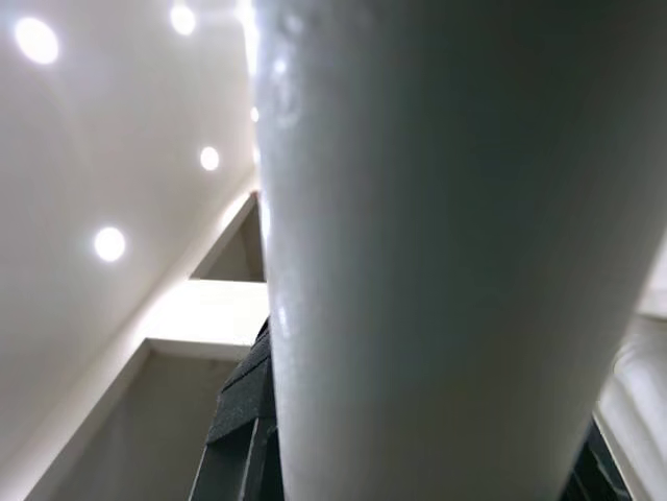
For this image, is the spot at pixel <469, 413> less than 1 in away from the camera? no
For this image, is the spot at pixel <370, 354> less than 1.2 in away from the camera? no
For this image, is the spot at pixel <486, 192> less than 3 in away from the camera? yes
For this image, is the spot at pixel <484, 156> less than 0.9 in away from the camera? no
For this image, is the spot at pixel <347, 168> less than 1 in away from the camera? no
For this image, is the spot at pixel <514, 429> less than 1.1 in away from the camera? no
